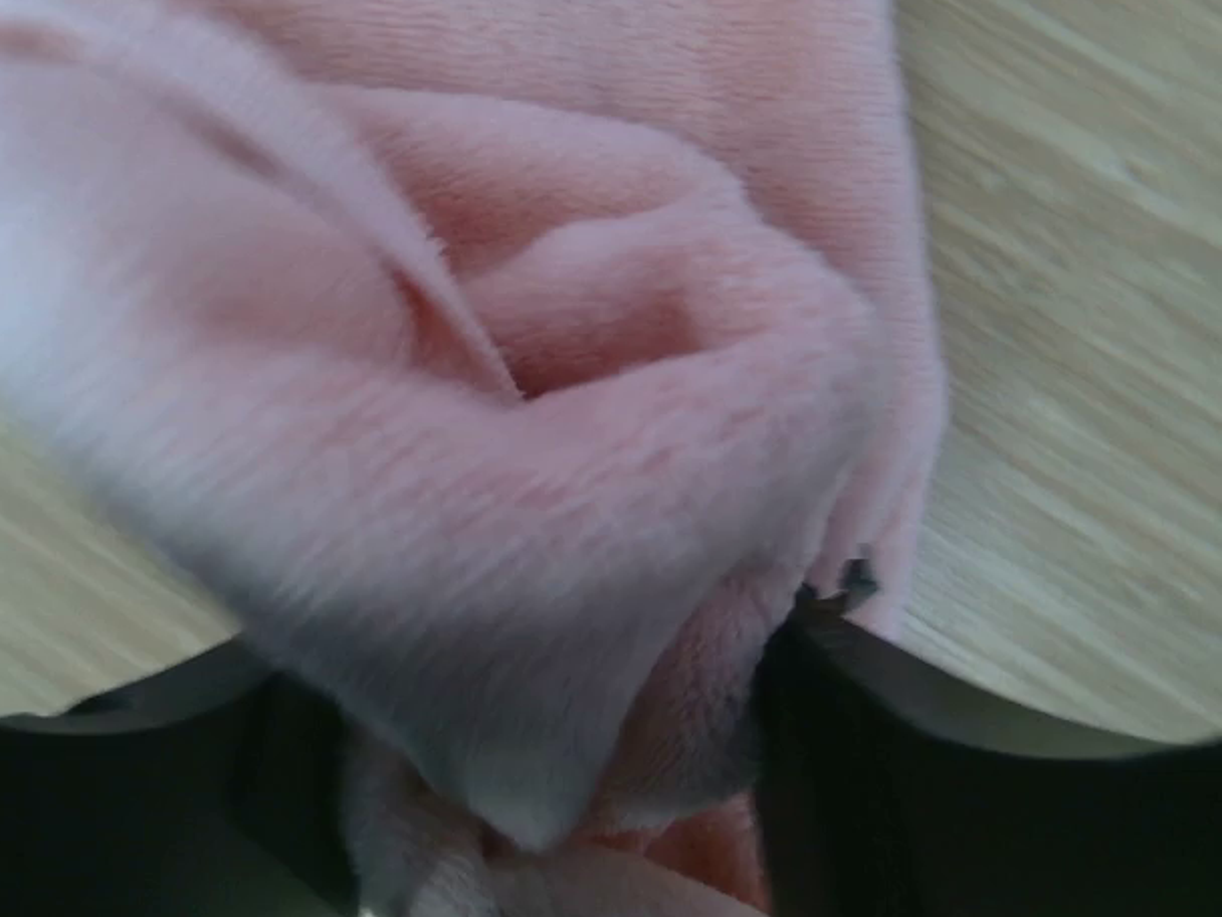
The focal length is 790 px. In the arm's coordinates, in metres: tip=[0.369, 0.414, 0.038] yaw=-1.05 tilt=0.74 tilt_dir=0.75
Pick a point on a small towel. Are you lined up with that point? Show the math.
Small towel: pixel (483, 324)
Going straight down, the gripper lands at: (567, 564)
Gap right in the image ≈ -0.009 m
Gap up in the image ≈ 0.043 m
Image right, in the arm's axes = (cos(yaw), sin(yaw)) = (cos(-1.05), sin(-1.05)) = (0.498, -0.867)
Image up, in the arm's axes = (-sin(yaw), cos(yaw)) = (0.867, 0.498)
Move = gap right * image right + gap up * image up = -0.009 * (0.498, -0.867) + 0.043 * (0.867, 0.498) = (0.033, 0.029) m
Goal = tip + move = (0.369, 0.414) + (0.033, 0.029) = (0.402, 0.443) m
Distance to move = sqrt(0.033^2 + 0.029^2) = 0.044 m
Lined up (within 0.02 m)? 0.044 >= 0.02, so no
